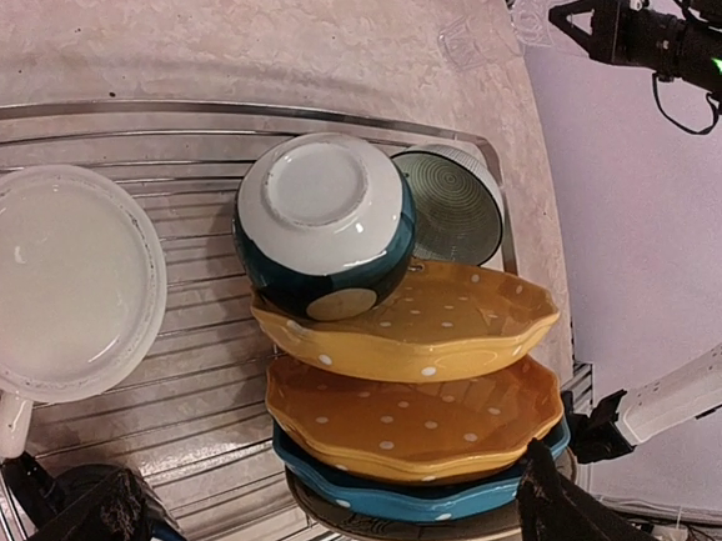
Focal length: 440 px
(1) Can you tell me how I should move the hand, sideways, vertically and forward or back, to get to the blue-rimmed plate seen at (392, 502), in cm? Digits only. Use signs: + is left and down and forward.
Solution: -3, 9, 6
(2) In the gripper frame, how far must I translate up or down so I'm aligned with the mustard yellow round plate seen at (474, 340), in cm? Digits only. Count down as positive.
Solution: 2
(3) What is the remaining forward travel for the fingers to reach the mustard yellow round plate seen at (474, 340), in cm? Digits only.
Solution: 9
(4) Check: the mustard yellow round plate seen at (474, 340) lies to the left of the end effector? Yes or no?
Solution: no
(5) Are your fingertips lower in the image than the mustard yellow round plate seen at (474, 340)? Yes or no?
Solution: yes
